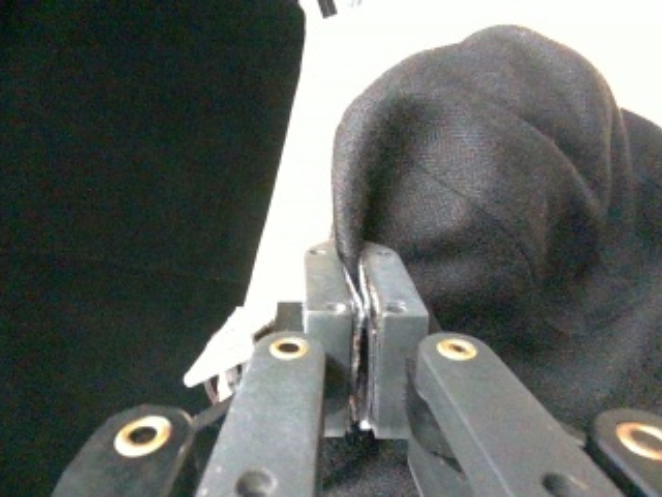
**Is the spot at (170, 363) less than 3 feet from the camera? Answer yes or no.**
no

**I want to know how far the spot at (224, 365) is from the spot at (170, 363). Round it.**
Looks like 3 feet.

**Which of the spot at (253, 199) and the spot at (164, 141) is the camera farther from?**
The spot at (253, 199), by depth.

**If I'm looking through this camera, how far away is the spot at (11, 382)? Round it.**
4 feet from the camera.

